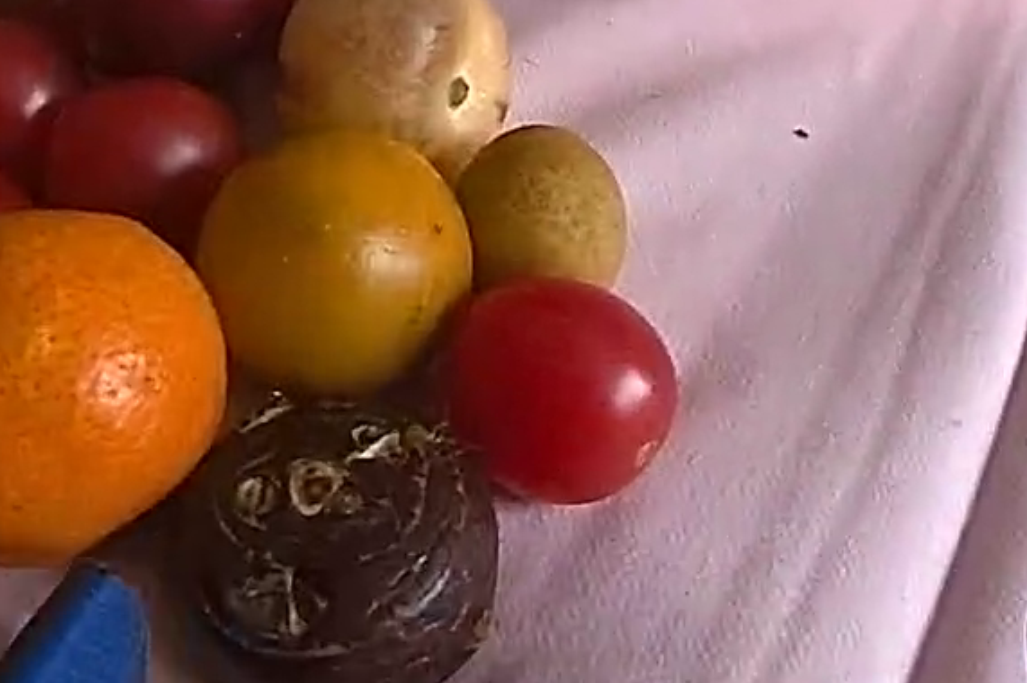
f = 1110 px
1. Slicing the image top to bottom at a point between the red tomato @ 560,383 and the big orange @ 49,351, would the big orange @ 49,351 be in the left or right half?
left
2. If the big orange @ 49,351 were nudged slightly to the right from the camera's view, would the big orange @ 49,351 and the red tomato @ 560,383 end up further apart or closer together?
closer together
